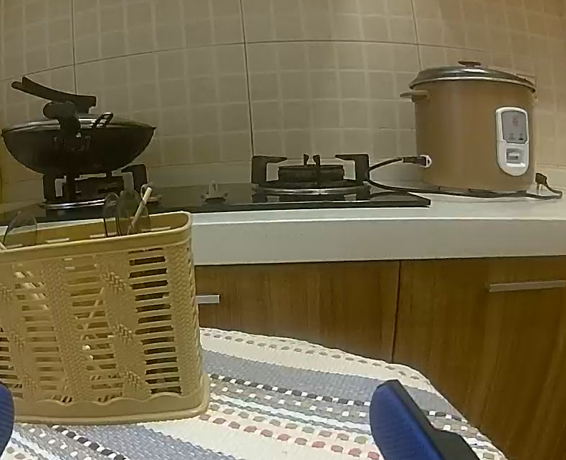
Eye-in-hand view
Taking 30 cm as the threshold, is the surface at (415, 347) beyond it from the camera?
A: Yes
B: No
A
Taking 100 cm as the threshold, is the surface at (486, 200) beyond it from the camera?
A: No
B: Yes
A
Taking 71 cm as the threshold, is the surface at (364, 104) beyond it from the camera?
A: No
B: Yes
B
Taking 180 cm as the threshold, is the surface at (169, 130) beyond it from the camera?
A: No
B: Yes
A
